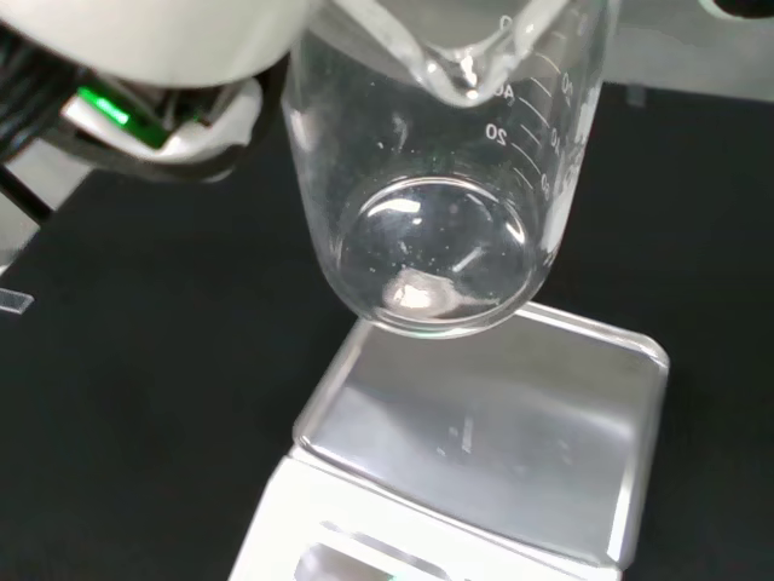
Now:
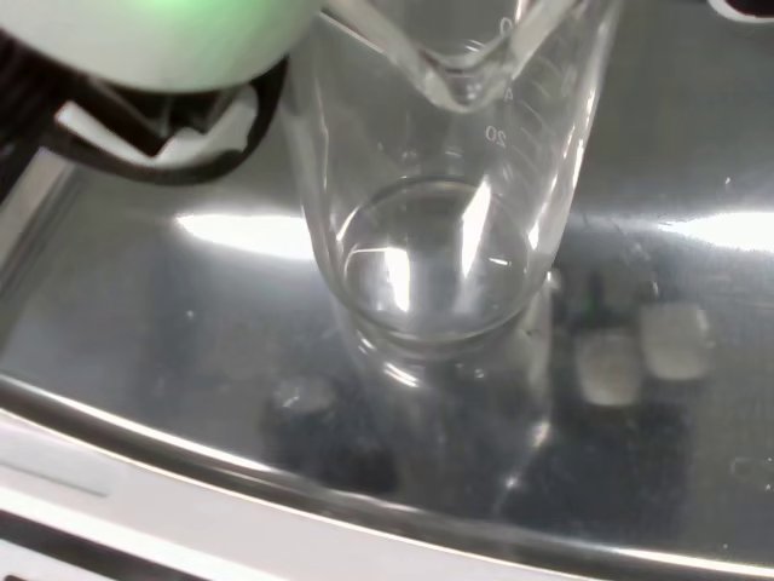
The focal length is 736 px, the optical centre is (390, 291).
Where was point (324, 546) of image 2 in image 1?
[442, 536]
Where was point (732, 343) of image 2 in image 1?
[598, 484]
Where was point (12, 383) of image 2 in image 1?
[327, 456]
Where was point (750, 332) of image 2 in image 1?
[605, 481]
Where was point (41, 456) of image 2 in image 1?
[330, 488]
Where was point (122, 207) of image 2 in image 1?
[367, 393]
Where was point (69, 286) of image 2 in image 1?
[347, 422]
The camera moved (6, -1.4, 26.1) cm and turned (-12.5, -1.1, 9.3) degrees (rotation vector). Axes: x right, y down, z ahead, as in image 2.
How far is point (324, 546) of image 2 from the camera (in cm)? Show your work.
Match in image 1: (442, 536)
Lens distortion: small
Corrected for the turn = (442, 536) rotated by (12.5, 1.1, -9.3) degrees = (478, 356)
Disparity in y = 356 - 546 = -190 px
Pixels from centre = 356 - 291 = 65 px
Depth = (focal length * move down - pixels from centre * move ahead) / disparity = (736 * (-1.4) - 65 * 26.1) / (-190) = (-1030.4 - 1696.5) / (-190) = -2726.9 / (-190) = 14.4 cm
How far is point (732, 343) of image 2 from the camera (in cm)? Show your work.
Match in image 1: (598, 484)
Lens distortion: small
Corrected for the turn = (598, 484) rotated by (12.5, 1.1, -9.3) degrees = (622, 284)
Disparity in x = 622 - 732 = -110 px
Pixels from centre = 622 - 390 = 232 px
Depth = (focal length * move right - pixels from centre * move ahead) / disparity = (736 * 6 - 232 * 26.1) / (-110) = (4416 - 6055.2) / (-110) = -1639.2 / (-110) = 14.9 cm
